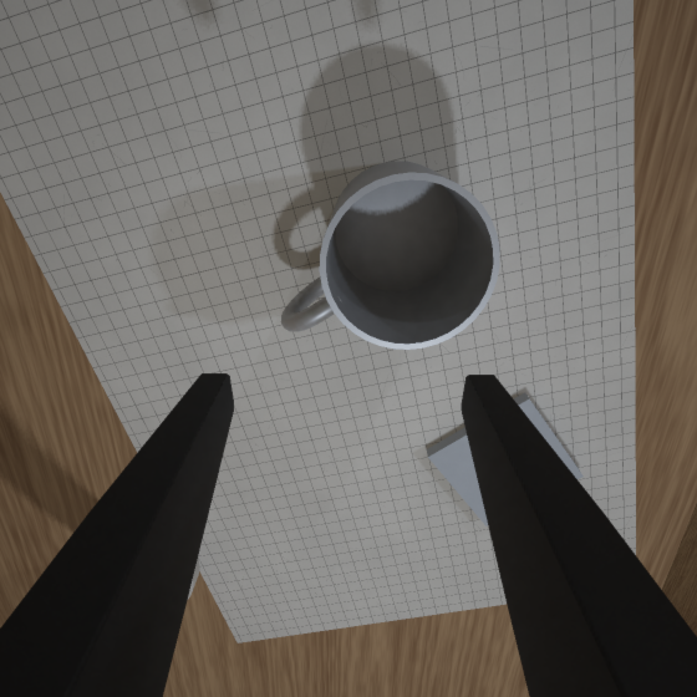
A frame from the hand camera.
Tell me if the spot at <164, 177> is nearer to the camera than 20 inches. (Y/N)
Y
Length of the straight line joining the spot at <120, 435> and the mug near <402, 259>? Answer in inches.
9.9 inches
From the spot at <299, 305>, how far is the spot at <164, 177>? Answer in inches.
4.5 inches
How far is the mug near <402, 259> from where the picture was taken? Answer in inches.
11.7 inches
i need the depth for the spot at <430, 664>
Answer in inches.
18.5 inches
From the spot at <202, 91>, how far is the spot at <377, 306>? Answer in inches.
6.1 inches
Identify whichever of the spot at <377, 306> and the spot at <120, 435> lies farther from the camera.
the spot at <120, 435>
